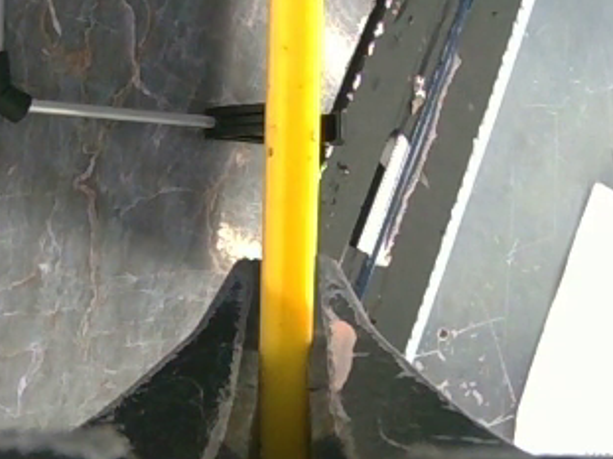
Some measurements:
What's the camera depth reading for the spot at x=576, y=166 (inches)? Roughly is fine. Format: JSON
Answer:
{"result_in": 25}
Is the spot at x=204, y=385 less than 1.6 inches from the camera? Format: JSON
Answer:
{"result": false}
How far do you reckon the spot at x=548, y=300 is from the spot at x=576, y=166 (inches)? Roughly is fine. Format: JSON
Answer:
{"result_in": 4}
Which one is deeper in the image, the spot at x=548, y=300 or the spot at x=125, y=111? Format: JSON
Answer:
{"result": "spot at x=548, y=300"}
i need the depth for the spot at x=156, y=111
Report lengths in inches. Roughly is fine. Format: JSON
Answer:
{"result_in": 14}
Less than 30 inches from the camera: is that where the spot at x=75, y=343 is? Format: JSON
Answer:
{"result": true}
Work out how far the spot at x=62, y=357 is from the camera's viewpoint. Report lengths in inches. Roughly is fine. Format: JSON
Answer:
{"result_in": 13}
